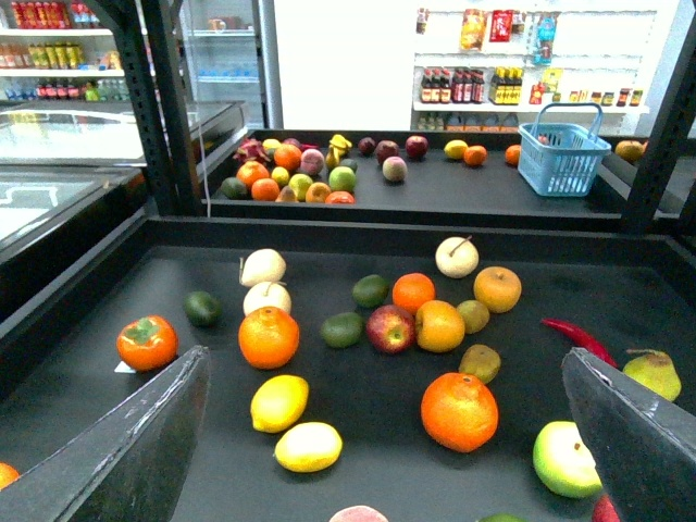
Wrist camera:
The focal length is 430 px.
Please compute the straight-line distance between the lemon @ (x=280, y=402) and the paler yellow fruit @ (x=308, y=446). Reply in plain English.
They're about 7.9 cm apart.

Give me the longest visible dimension of the paler yellow fruit. Reply in plain English.
Roughly 8.7 cm.

depth from camera for the paler yellow fruit
Reply in plain English.
About 54.9 cm.

Teleop here, how wide is the lemon so I can set the jaws? Reply in plain English.
Looks like 8.0 cm.

How wide is the paler yellow fruit, so I know how far to open the claw? Reply in plain English.
It's about 6.1 cm across.

The lemon — depth? Reply in plain English.
Roughly 60.1 cm from the viewpoint.

